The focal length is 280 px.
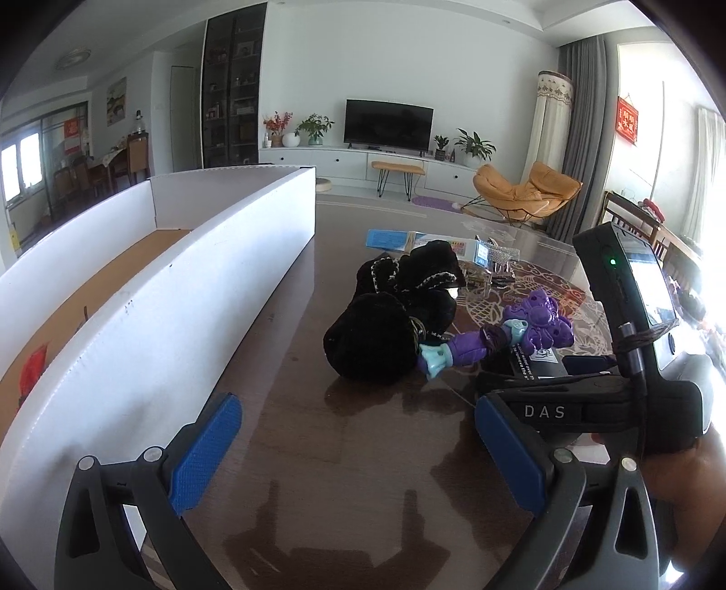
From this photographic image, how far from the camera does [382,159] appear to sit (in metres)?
2.343

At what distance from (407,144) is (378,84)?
0.705 meters

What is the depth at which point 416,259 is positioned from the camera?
7.99 inches

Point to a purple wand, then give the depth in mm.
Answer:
(513, 329), 174 mm

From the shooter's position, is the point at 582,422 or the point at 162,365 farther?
the point at 162,365

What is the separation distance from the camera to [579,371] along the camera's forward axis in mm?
173

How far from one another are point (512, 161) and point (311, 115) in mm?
2090

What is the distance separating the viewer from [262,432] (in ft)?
0.503

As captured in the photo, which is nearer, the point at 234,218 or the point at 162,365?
the point at 162,365

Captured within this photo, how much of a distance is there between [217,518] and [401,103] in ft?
9.748

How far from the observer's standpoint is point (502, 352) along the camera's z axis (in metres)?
0.182

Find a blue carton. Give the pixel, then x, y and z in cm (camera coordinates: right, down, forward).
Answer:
[390,238], at (3.9, -8.5, 30.4)

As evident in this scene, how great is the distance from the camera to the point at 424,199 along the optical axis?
2.365 metres

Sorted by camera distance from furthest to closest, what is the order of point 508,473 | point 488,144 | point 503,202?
point 488,144 → point 503,202 → point 508,473

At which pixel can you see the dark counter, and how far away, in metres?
(291,363), 0.199 metres

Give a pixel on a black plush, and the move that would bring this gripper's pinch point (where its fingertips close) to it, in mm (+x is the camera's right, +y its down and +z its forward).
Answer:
(390, 318), offset (21, -33, 37)

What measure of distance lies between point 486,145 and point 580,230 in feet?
3.954

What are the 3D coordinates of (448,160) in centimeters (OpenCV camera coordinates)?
(91.2, -152.1, 235.4)

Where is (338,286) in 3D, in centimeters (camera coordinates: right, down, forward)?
(-1.8, -2.9, 28.4)

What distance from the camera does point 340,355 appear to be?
6.57 inches

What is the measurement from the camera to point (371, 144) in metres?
2.401

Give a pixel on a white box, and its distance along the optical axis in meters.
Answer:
(182, 291), 0.128 meters
